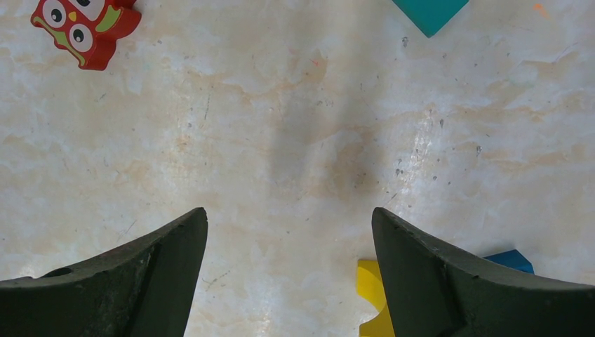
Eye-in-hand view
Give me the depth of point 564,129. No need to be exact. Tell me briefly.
The depth of point 564,129 is 185 millimeters.
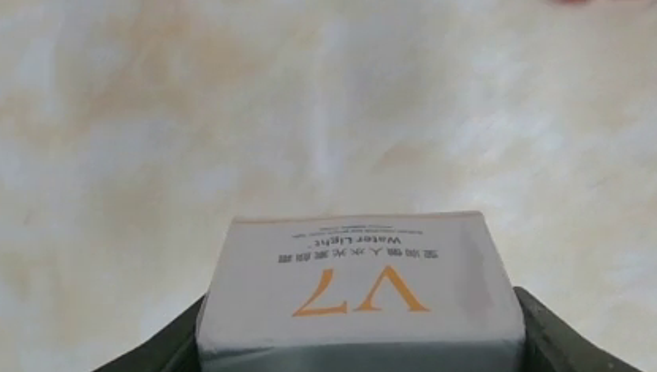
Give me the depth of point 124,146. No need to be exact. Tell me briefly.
The depth of point 124,146 is 212 millimeters.
